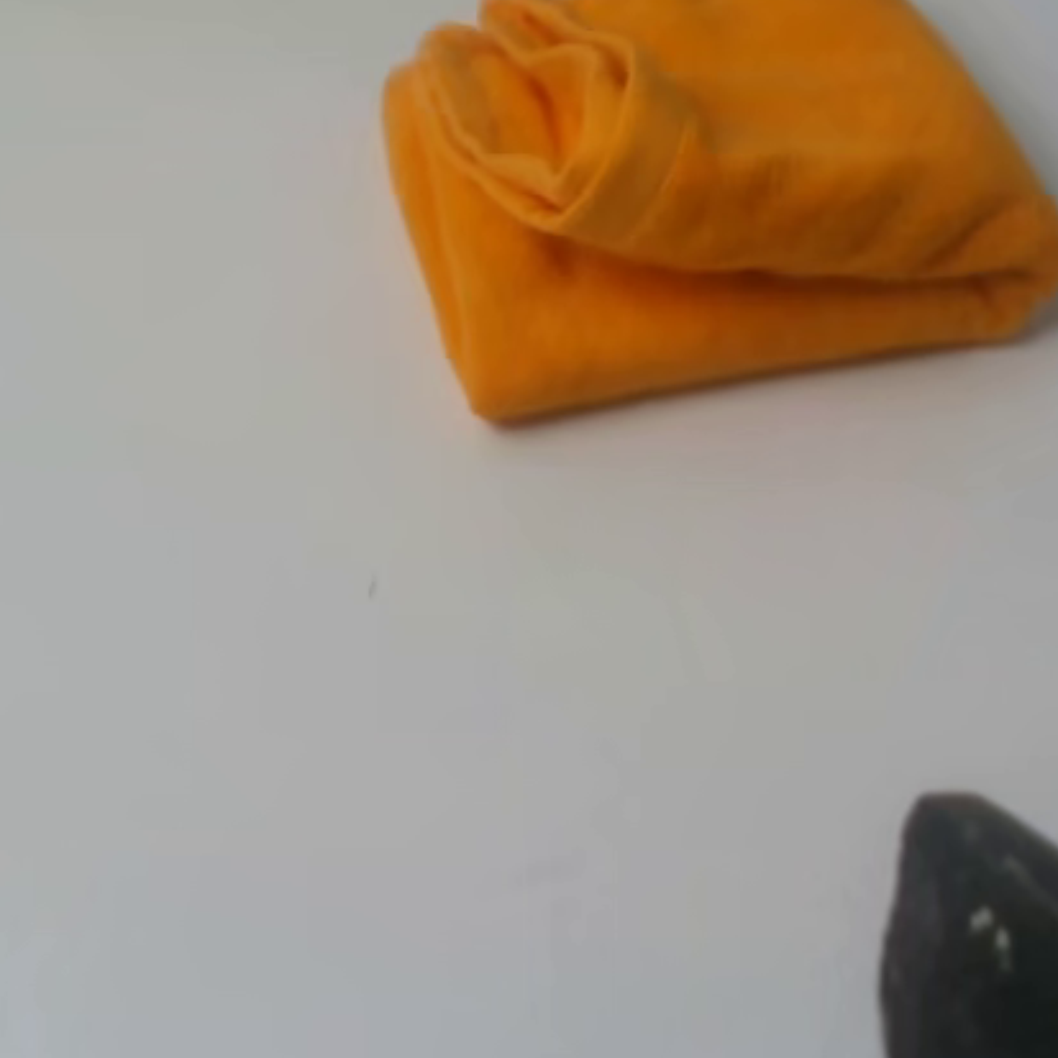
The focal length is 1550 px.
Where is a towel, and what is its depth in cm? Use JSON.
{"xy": [713, 167], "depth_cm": 43.7}
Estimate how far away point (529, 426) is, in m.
0.479
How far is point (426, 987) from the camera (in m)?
0.369
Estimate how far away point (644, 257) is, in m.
0.455
